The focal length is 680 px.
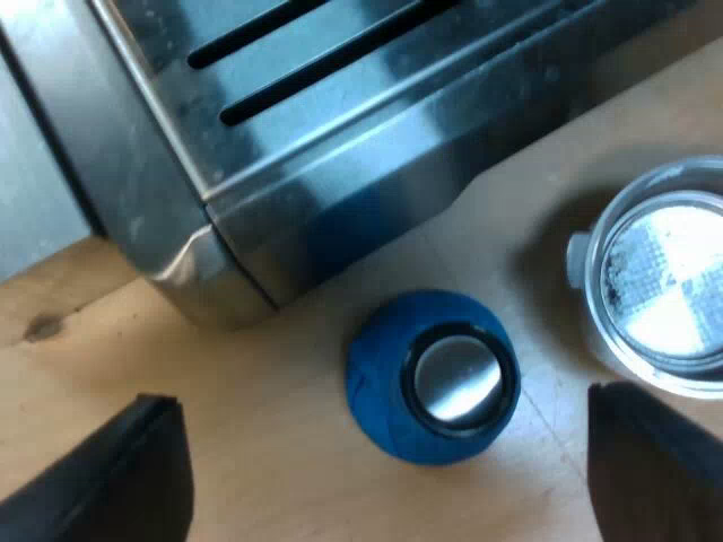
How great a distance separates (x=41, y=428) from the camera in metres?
0.206

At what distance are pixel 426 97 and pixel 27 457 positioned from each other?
15.5cm

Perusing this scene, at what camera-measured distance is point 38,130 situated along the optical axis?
0.164 meters

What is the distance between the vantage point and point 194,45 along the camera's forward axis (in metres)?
0.161

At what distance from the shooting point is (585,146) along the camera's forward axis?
0.218m

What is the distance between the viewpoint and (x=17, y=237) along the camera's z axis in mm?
161

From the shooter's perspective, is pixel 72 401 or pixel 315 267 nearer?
pixel 315 267

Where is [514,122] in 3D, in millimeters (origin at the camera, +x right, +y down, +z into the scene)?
(36, -42, 172)

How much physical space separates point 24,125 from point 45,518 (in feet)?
0.383

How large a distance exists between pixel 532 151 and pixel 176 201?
0.377 feet

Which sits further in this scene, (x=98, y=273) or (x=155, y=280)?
(x=98, y=273)

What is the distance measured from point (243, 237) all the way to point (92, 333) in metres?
0.079

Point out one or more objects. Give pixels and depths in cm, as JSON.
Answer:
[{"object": "shiny metal cap", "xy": [433, 378], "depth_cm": 14.0}]

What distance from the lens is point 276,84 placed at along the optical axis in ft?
0.524

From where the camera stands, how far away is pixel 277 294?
18.6 centimetres

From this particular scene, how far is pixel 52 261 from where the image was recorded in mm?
164

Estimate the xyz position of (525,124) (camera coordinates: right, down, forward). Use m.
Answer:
(0.040, -0.042, 0.177)

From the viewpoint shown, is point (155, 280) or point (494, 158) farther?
point (494, 158)
